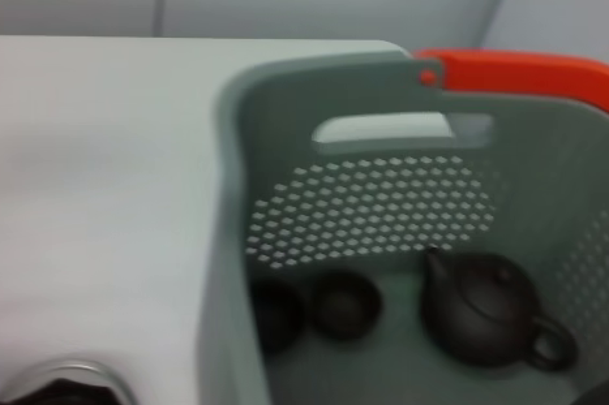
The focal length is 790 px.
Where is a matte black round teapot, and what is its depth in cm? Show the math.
Pixel: (484, 317)
Edge pixels: (496, 366), (505, 258)
Span in the image = sqrt((505 - 496)**2 + (366 - 258)**2) = 108 px
Real span ~ 6.9 cm
Depth = focal length * real span / span in the image = 790 * 6.9 / 108 = 50.5 cm
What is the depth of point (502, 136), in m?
0.48
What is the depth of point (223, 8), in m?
0.74
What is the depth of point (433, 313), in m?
0.51
